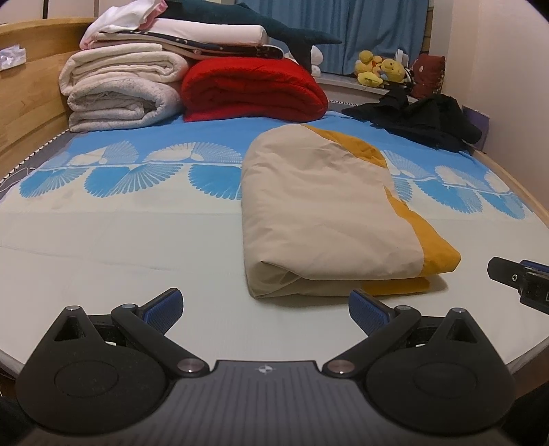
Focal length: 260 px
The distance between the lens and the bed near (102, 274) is 32.0 cm.
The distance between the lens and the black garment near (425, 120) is 93.7 cm.
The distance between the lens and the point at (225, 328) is 27.3 cm.
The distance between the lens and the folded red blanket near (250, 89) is 83.9 cm.
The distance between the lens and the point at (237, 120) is 90.0 cm.
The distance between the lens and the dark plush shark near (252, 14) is 81.6 cm.
